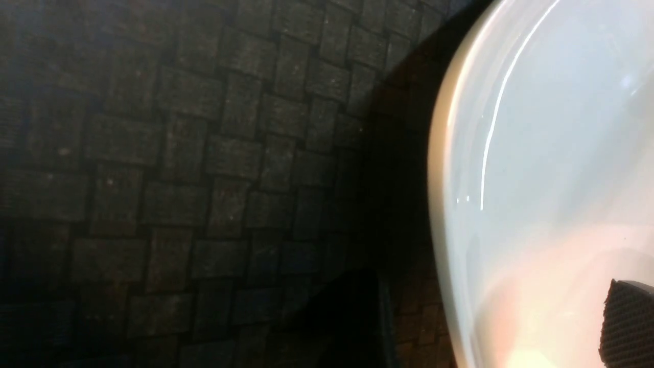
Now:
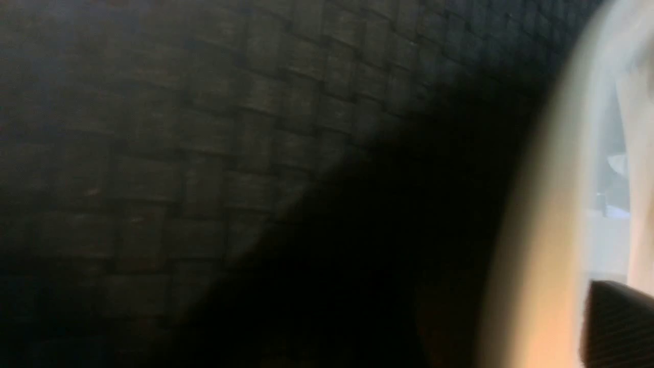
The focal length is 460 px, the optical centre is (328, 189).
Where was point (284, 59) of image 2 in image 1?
[273, 18]
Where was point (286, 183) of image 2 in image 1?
[273, 151]
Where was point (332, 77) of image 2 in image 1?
[325, 41]
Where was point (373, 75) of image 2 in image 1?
[369, 41]
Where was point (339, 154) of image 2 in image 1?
[331, 123]
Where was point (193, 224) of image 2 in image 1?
[173, 189]
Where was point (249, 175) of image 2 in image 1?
[234, 141]
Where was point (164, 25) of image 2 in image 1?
out of view
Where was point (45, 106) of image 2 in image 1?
[11, 55]
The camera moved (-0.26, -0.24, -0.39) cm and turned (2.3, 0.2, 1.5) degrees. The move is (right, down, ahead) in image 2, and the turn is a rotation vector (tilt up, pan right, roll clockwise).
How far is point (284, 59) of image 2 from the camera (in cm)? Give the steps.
Match in image 1: (273, 18)
Lens distortion: small
Corrected for the turn = (273, 18) rotated by (-2.3, -0.2, -1.5) degrees = (268, 40)
Parallax in y = 40 - 59 = -19 px
Pixels from centre = 40 - 189 = -149 px
Depth = (focal length * move down - pixels from centre * move ahead) / parallax = (460 * (-0.24) - (-149) * (-0.39)) / (-19) = (-110.4 - 58.11) / (-19) = -168.51 / (-19) = 8.9 cm
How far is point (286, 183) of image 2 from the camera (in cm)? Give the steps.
Match in image 1: (273, 151)
Lens distortion: small
Corrected for the turn = (273, 151) rotated by (-2.3, -0.2, -1.5) degrees = (271, 171)
Parallax in x = 271 - 286 = -15 px
Pixels from centre = 271 - 328 = -57 px
Depth = (focal length * move right - pixels from centre * move ahead) / parallax = (460 * (-0.26) - (-57) * (-0.39)) / (-15) = (-119.6 - 22.23) / (-15) = -141.83 / (-15) = 9.5 cm
